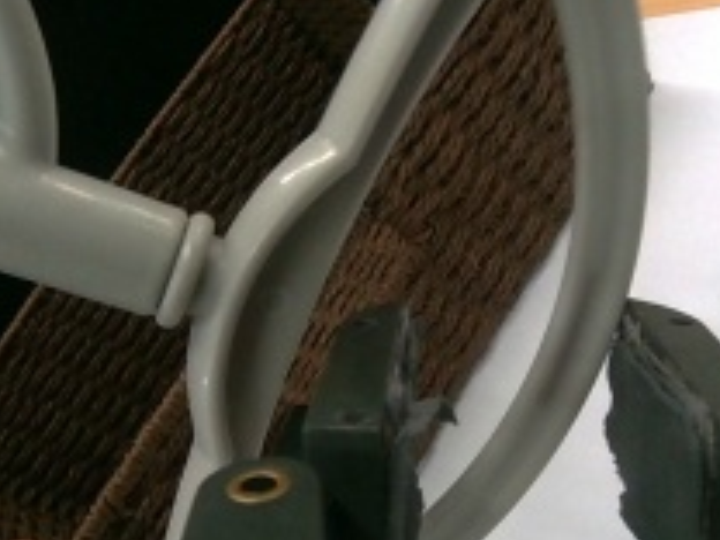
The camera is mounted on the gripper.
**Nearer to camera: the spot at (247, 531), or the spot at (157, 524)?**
The spot at (247, 531).

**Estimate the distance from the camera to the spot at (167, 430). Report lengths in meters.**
Approximately 0.266 metres.

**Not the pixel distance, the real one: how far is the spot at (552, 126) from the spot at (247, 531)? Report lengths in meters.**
Approximately 0.298 metres.

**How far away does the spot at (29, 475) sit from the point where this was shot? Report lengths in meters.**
Approximately 0.493 metres.

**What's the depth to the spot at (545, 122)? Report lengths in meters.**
Approximately 0.329 metres.

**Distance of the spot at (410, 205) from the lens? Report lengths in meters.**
Approximately 0.302 metres.

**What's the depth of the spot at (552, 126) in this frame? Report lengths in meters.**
Approximately 0.332 metres.

